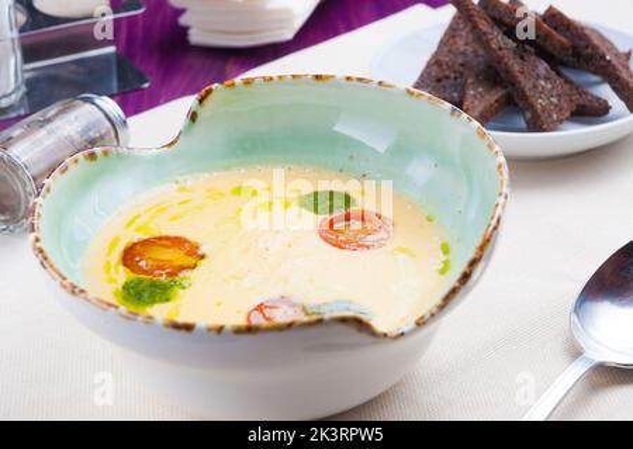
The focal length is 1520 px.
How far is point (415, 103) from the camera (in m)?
0.60
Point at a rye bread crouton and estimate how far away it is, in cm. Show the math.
Location: (486, 95)
Edges: (481, 123), (488, 66)
Apparent size = √((488 - 481)² + (123 - 66)²) = 57 px
Real size ≈ 2.7 cm
Depth = focal length · real size / apparent size = 1520 · 2.7 / 57 = 72.0 cm
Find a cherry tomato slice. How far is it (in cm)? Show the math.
Location: (162, 256)
Edges: (123, 259), (203, 255)
Apparent size = √((203 - 123)² + (259 - 255)²) = 80 px
Real size ≈ 3.0 cm
Depth = focal length · real size / apparent size = 1520 · 3.0 / 80 = 57.0 cm
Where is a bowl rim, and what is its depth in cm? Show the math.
Location: (312, 320)
Edges: (34, 244), (507, 193)
Apparent size = √((507 - 34)² + (244 - 193)²) = 476 px
Real size ≈ 15.9 cm
Depth = focal length · real size / apparent size = 1520 · 15.9 / 476 = 50.8 cm
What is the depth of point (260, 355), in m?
0.48
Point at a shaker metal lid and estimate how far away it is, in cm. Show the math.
Location: (110, 116)
Edges: (90, 93), (128, 142)
Apparent size = √((128 - 90)² + (142 - 93)²) = 62 px
Real size ≈ 2.8 cm
Depth = focal length · real size / apparent size = 1520 · 2.8 / 62 = 68.6 cm
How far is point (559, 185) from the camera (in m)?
0.67
